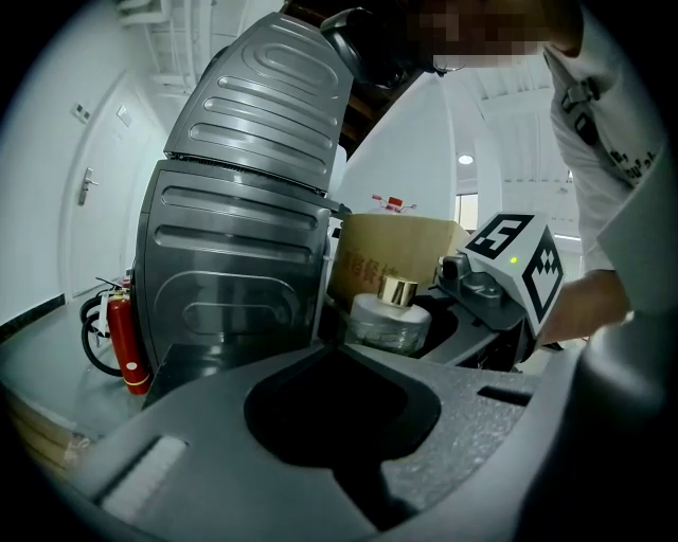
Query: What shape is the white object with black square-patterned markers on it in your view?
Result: It is shaped like a cube.
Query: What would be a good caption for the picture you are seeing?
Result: A person leans over a gripper near a cardboard box, with ridged dark grey panels and a fire extinguisher to the left.
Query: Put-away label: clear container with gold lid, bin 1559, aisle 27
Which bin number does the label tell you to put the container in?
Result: The label says it goes in bin 1559.
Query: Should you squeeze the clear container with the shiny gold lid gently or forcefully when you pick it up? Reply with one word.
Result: Gently
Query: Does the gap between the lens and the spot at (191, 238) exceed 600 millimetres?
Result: No.
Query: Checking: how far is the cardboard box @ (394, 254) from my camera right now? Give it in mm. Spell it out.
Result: Five hundred ninety-four millimetres.
